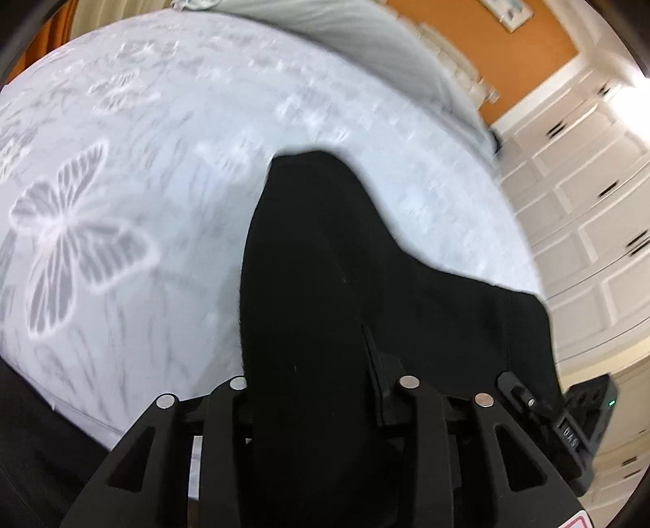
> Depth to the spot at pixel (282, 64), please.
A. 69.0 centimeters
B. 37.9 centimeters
B
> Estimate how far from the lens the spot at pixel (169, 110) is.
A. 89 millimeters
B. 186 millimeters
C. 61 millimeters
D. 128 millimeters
B
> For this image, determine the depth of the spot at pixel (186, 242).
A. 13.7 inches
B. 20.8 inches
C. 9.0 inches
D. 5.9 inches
D
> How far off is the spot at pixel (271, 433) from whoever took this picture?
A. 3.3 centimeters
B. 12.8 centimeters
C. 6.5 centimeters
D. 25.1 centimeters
C
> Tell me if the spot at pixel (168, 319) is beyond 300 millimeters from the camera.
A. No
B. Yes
A
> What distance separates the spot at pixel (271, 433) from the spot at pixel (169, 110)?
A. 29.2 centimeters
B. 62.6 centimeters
A
